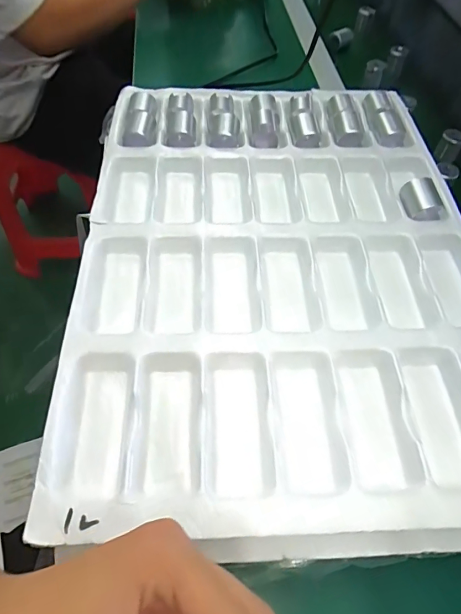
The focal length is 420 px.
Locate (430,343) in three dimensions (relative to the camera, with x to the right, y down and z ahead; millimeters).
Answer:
(141, 25, 294)

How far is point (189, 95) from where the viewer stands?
1.508 feet

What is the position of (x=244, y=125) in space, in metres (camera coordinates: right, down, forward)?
(0.015, -0.197, 0.455)

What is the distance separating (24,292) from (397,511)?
3.880 feet

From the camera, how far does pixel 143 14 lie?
732 millimetres

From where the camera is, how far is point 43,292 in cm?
119.5

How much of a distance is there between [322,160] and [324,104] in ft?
0.334

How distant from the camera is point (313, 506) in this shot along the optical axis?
0.791 feet

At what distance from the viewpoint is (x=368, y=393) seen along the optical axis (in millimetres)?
289

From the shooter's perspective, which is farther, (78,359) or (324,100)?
(324,100)

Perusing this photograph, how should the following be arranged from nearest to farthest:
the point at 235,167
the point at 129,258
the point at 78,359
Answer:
the point at 78,359 < the point at 129,258 < the point at 235,167

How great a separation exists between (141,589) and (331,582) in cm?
19.9

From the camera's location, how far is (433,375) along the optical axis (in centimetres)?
30.2

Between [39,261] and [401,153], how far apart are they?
44.92 inches

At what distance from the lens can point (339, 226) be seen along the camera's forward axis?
0.362 metres

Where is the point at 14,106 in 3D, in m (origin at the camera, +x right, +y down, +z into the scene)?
(-0.440, -0.408, 0.853)

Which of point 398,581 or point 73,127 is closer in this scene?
point 398,581

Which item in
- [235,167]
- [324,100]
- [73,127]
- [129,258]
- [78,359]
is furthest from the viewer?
[73,127]

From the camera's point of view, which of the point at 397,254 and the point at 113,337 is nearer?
the point at 113,337

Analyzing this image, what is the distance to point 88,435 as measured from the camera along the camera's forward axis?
271mm

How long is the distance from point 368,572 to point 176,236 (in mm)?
298

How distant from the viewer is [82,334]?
298 millimetres

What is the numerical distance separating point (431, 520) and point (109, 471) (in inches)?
7.56
